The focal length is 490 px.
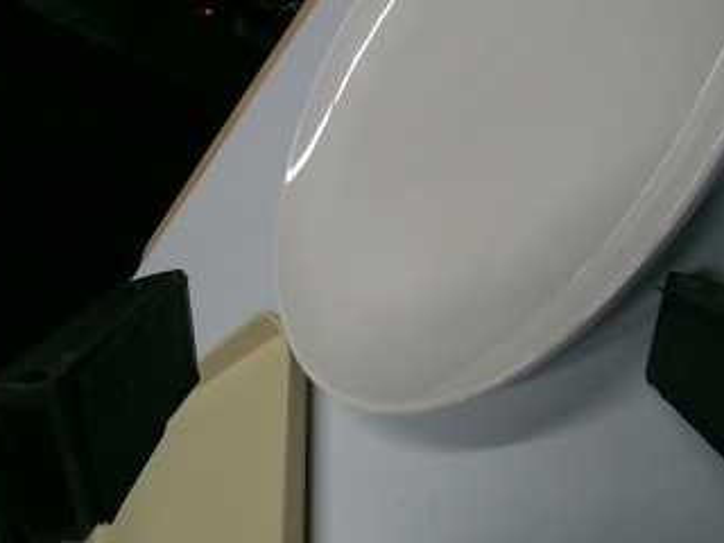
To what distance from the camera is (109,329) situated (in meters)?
0.071

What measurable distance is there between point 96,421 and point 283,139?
11.22 inches

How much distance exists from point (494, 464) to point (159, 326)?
0.291 ft

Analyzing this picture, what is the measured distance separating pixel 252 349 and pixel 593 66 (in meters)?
0.202

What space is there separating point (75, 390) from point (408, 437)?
109mm

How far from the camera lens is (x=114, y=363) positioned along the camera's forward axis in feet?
0.227

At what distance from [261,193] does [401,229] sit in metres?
0.185

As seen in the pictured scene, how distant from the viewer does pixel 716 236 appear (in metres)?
0.100

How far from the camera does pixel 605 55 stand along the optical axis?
12.2 cm

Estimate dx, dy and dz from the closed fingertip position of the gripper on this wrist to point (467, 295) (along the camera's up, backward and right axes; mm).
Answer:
(0, -23, 17)

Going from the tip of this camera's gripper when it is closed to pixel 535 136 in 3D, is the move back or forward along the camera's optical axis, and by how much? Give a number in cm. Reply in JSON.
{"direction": "forward", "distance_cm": 2.2}

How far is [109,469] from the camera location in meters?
0.068

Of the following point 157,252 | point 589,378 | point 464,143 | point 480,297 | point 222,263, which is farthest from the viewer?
point 157,252

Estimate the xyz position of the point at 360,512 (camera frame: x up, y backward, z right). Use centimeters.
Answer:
(-7.9, -16.0, 0.0)

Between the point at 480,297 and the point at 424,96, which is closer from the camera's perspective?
the point at 480,297

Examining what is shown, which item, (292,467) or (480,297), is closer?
(480,297)

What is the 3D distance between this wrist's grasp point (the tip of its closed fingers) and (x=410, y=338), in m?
0.039

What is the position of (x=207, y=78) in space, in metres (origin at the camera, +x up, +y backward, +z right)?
(0.569, -1.454, -0.454)

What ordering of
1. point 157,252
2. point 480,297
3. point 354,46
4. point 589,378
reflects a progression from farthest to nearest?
point 157,252 → point 354,46 → point 480,297 → point 589,378

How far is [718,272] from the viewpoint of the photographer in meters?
0.097

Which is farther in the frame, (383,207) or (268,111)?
(268,111)

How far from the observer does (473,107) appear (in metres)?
0.162

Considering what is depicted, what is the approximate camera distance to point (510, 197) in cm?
13.4

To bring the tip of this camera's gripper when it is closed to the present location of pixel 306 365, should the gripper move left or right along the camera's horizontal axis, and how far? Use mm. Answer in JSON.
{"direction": "left", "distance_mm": 32}

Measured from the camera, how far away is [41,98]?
1.353m

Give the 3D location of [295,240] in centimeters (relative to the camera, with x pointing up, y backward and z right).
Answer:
(1.4, -22.3, -3.0)

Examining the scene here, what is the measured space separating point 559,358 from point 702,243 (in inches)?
1.55
